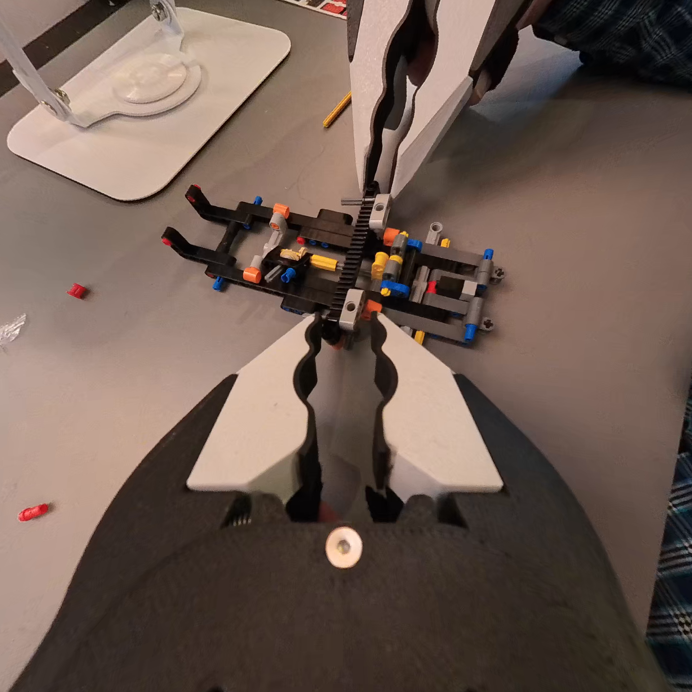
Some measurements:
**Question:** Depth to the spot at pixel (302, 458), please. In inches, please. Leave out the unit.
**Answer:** 2.7

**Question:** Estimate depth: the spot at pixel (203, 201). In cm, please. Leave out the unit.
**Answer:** 19.0

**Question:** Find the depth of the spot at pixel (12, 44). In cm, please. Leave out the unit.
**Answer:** 18.4

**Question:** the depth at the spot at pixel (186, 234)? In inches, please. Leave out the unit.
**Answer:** 8.0

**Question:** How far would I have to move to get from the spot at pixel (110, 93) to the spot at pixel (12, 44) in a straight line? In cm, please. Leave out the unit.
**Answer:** 7.2

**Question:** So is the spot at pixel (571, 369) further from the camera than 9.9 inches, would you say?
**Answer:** No.

